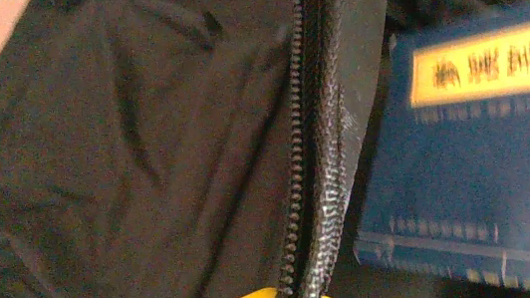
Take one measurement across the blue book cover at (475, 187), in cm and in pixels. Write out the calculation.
Real size ≈ 12.8 cm
Opposite edges: (475, 20), (475, 280)
Size in the image = 280 − 20 = 260 px
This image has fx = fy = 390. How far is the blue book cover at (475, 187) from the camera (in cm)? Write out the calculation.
Distance = focal length × real size ÷ size in the image = 390 × 12.8 ÷ 260 = 19.2 cm
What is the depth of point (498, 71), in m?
0.18
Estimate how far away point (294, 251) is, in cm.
7.4
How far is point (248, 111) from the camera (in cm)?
25.4
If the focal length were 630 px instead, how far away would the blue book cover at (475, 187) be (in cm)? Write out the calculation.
Distance = focal length × real size ÷ size in the image = 630 × 12.8 ÷ 260 = 31.0 cm
